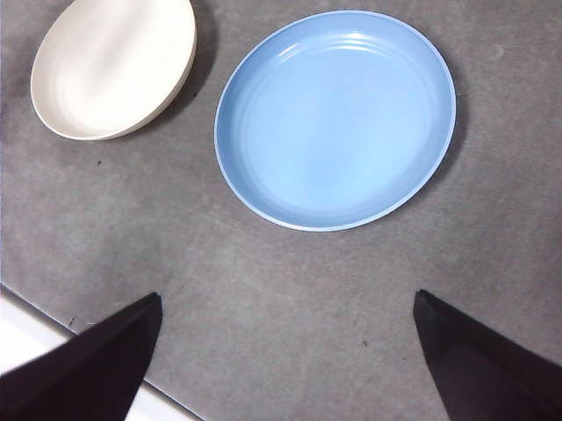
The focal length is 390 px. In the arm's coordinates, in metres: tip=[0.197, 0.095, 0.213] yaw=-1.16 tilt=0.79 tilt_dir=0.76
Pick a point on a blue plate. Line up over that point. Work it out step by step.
Blue plate: at (335, 118)
Going straight down, the gripper lands at: (369, 336)
Error right in the image ≈ -0.017 m
Error up in the image ≈ 0.182 m
Image right, in the arm's axes = (cos(yaw), sin(yaw)) = (cos(-1.16), sin(-1.16)) = (0.399, -0.917)
Image up, in the arm's axes = (-sin(yaw), cos(yaw)) = (0.917, 0.399)
Move = error right × image right + error up × image up = -0.017 × (0.399, -0.917) + 0.182 × (0.917, 0.399) = (0.160, 0.088) m
New position = tip + move = (0.197, 0.095) + (0.160, 0.088) = (0.357, 0.183) m
Length of the move = √(0.160² + 0.088²) = 0.183 m
Lined up before moving (within 0.02 m)? 0.183 ≥ 0.02, so no
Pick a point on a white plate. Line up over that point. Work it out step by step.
White plate: at (112, 66)
Going straight down, the gripper lands at: (369, 336)
Error right in the image ≈ -0.257 m
Error up in the image ≈ 0.281 m
Image right, in the arm's axes = (cos(yaw), sin(yaw)) = (cos(-1.16), sin(-1.16)) = (0.399, -0.917)
Image up, in the arm's axes = (-sin(yaw), cos(yaw)) = (0.917, 0.399)
Move = error right × image right + error up × image up = -0.257 × (0.399, -0.917) + 0.281 × (0.917, 0.399) = (0.155, 0.348) m
New position = tip + move = (0.197, 0.095) + (0.155, 0.348) = (0.352, 0.443) m
Length of the move = √(0.155² + 0.348²) = 0.381 m
Lined up before moving (within 0.02 m)? 0.381 ≥ 0.02, so no
